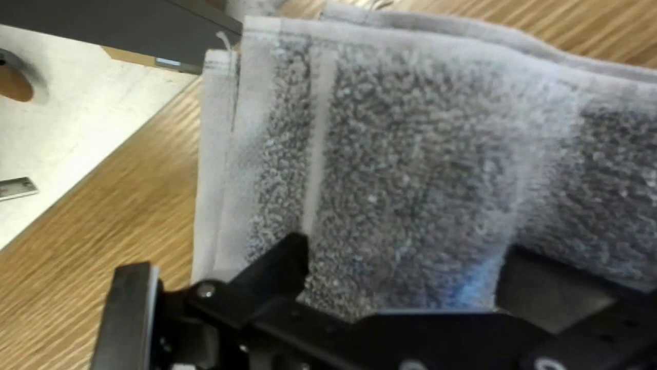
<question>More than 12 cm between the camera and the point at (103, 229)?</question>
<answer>yes</answer>
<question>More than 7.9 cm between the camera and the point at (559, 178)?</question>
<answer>yes</answer>
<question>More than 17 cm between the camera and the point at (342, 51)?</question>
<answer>no</answer>
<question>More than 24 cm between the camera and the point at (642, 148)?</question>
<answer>no</answer>
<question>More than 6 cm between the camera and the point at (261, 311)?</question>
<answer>yes</answer>
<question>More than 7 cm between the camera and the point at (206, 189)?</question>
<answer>yes</answer>
